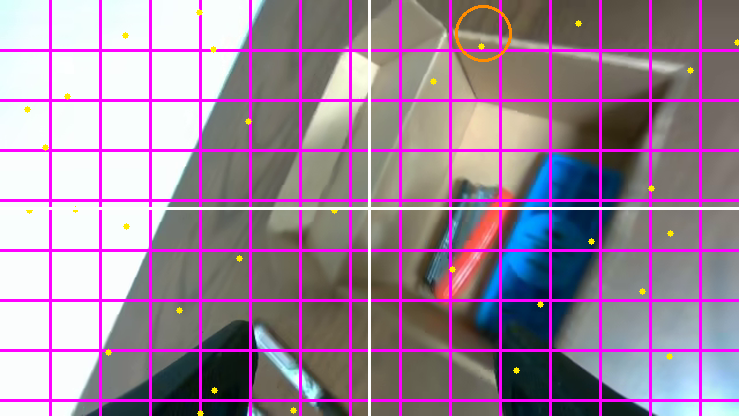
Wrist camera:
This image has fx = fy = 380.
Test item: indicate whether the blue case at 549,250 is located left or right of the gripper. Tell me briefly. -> Right, no doubt.
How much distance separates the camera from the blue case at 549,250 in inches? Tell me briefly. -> Estimated at 10.4 inches.
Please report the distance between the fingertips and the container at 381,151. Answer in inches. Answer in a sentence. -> The gap is 7.6 inches.
